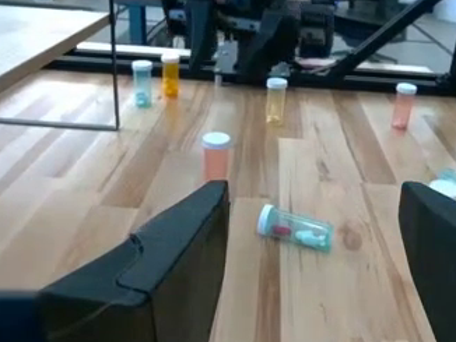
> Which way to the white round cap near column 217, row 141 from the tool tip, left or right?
Looks like left.
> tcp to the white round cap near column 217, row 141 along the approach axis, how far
12.1 inches in the pointing direction.
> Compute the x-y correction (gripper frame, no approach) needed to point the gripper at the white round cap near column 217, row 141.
It's 2.8 inches left and 4.2 inches down in the gripper's frame.
